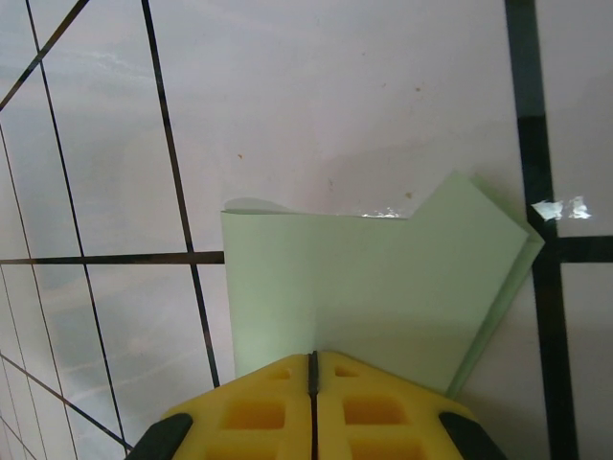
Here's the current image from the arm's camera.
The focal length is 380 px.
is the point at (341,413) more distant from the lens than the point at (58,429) nope
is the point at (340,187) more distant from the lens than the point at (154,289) nope
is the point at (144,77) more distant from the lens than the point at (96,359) nope
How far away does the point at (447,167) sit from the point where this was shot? 0.066 m
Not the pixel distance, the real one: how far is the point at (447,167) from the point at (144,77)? 0.105 m
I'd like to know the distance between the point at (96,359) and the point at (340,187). 0.190 m
